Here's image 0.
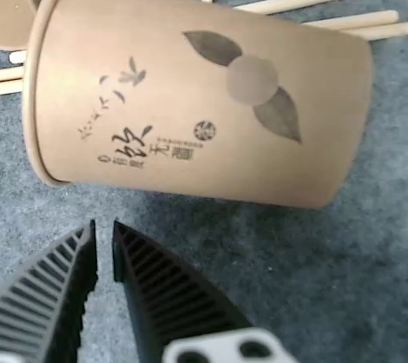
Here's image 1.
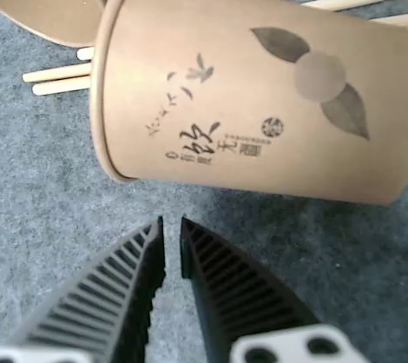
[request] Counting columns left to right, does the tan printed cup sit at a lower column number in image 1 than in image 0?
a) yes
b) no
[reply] b) no
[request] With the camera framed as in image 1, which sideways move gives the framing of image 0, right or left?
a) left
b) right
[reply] b) right
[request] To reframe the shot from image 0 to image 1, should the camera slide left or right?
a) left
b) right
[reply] a) left
